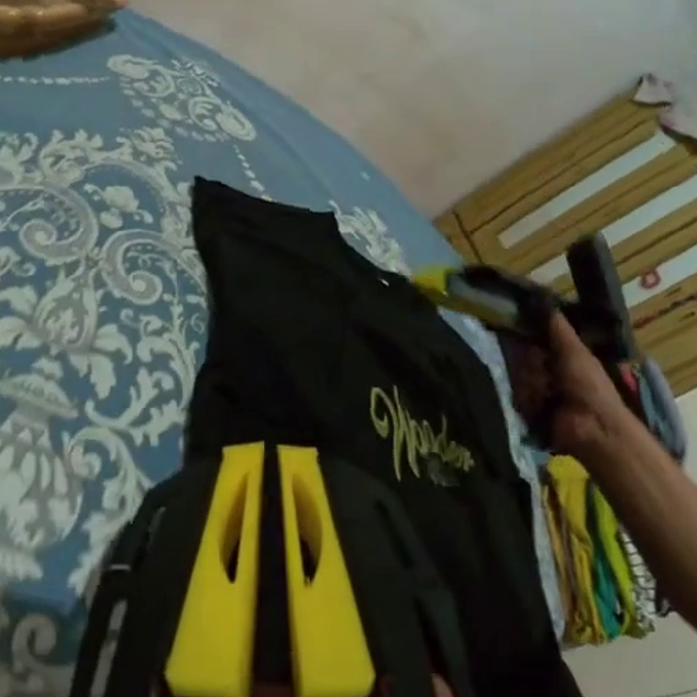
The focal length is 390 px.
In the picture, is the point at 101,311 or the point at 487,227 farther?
the point at 487,227

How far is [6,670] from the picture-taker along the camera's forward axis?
85 millimetres

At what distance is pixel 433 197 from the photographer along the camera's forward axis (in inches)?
116.83

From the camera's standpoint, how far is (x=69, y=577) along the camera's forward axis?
5.18 inches

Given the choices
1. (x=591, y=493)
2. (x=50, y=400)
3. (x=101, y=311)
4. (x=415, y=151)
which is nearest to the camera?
(x=50, y=400)

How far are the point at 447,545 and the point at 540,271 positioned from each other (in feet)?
7.627

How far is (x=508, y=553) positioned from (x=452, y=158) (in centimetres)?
275.4

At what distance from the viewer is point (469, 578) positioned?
1.369 ft

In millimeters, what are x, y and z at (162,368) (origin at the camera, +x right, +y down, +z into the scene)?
(-128, 9, 252)

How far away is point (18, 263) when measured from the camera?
207 millimetres

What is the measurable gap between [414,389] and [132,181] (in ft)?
1.344

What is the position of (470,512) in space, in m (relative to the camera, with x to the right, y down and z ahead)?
(0.174, 0.210, 0.492)

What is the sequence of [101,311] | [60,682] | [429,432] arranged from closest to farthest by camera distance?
1. [60,682]
2. [101,311]
3. [429,432]

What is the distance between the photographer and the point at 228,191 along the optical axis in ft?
1.392

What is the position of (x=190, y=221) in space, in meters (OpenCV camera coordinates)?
(-0.150, -0.134, 0.369)

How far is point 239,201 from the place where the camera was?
0.431 meters

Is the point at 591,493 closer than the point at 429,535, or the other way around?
the point at 429,535

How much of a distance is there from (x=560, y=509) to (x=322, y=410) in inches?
28.31

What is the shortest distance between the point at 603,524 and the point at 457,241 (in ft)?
8.112

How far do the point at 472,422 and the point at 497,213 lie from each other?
2521mm

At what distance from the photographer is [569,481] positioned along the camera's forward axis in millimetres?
808

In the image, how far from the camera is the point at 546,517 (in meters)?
0.780

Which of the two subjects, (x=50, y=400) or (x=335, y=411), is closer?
(x=50, y=400)
